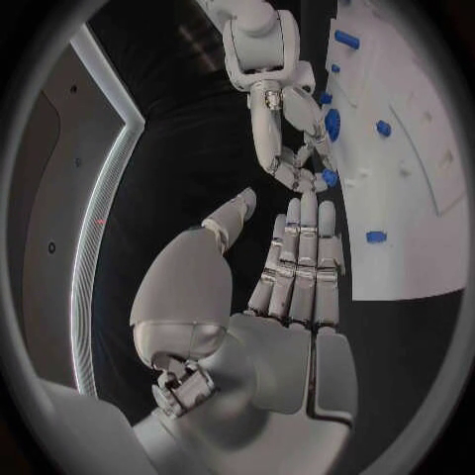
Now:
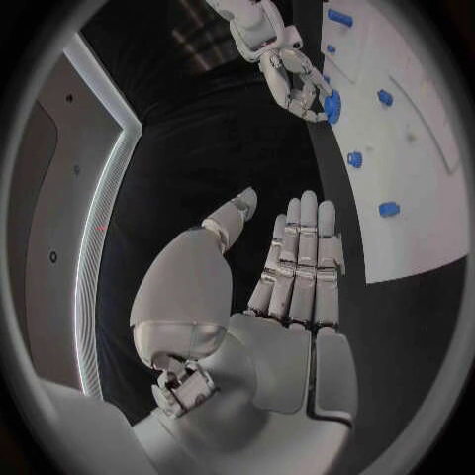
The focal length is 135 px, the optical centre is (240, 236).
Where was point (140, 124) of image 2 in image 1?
[142, 119]
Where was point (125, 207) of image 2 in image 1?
[124, 202]
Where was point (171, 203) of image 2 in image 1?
[171, 202]
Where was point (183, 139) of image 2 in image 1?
[185, 138]
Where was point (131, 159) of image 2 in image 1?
[132, 154]
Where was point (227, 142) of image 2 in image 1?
[228, 145]
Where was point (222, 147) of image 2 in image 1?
[223, 151]
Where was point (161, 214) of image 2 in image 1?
[161, 212]
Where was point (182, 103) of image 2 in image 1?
[185, 102]
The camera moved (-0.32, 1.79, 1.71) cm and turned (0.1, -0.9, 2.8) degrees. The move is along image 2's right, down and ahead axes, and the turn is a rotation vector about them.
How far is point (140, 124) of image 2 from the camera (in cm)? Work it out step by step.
In image 1: (142, 119)
Lens distortion: too large to triangulate
Depth by eye ≈ 119.9 cm
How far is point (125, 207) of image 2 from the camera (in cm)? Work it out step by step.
In image 1: (124, 202)
Lens distortion: too large to triangulate
Depth by eye ≈ 97.8 cm
